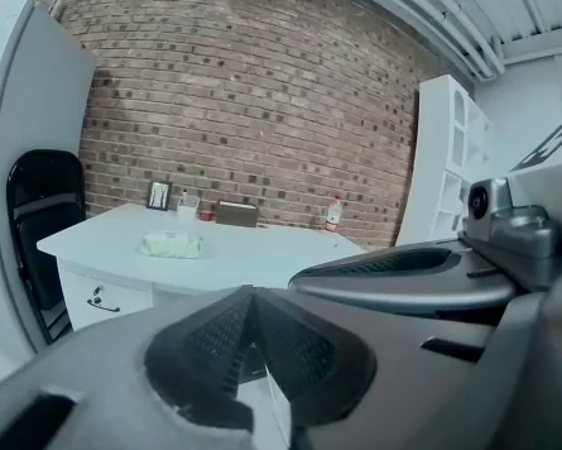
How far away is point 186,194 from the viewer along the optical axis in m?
0.827

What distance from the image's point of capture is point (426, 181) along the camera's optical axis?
1.156 m

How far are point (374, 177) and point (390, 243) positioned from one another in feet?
1.844

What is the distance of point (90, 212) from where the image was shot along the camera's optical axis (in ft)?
2.478

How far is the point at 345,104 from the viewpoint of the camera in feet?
3.313

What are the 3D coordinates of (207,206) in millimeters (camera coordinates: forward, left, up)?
(953, 385, 91)

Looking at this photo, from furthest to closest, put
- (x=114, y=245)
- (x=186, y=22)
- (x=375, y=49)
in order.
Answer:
1. (x=375, y=49)
2. (x=186, y=22)
3. (x=114, y=245)

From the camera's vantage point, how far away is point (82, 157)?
65.2cm

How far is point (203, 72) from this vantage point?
0.727m

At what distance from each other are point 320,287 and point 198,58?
3.762 ft

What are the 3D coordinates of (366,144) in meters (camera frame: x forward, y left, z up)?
(1.133, -0.570, 0.499)

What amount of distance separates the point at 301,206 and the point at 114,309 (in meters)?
0.982

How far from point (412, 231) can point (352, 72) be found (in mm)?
1138

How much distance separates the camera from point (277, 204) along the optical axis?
3.491 ft

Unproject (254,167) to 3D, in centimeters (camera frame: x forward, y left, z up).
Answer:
(96.3, 13.7, 30.2)

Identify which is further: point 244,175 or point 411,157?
point 411,157

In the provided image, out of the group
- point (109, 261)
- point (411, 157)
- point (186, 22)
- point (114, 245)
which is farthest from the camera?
point (411, 157)

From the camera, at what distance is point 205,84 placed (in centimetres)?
75.0

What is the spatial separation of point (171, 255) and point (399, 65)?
1.866 metres

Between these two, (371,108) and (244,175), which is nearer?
(244,175)

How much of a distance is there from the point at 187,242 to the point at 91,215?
84.3 centimetres

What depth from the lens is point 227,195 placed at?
0.967 meters

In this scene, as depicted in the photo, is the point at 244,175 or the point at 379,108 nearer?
the point at 244,175
